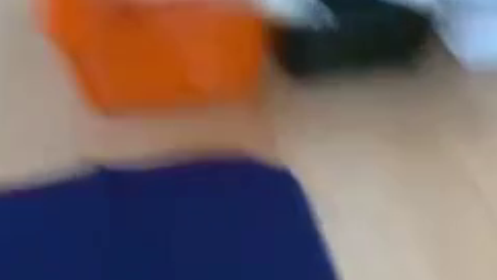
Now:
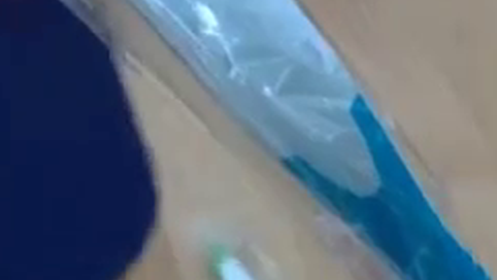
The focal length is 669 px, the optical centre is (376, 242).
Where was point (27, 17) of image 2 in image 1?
[238, 186]
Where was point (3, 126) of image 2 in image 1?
out of view
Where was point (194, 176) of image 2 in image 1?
out of view
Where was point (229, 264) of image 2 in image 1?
out of view
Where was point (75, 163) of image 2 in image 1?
out of view
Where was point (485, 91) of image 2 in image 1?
out of view
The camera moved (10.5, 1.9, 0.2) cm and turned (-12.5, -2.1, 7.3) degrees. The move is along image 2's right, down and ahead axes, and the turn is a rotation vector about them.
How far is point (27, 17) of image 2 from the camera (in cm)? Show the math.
Match in image 1: (238, 186)
Lens distortion: small
Without the rotation = (238, 186) rotated by (12.5, 2.1, -7.3) degrees = (243, 53)
Parallax in x = 243 - 27 = 216 px
Pixels from centre = 243 - 376 = -133 px
Depth = (focal length * move right - pixels from centre * move ahead) / parallax = (669 * 10.5 - (-133) * 0.2) / 216 = (7024.5 - (-26.6)) / 216 = 7051.1 / 216 = 32.6 cm
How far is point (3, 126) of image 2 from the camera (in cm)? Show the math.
Match in image 1: out of view, so can't triangulate
Depth ≈ 29.1 cm
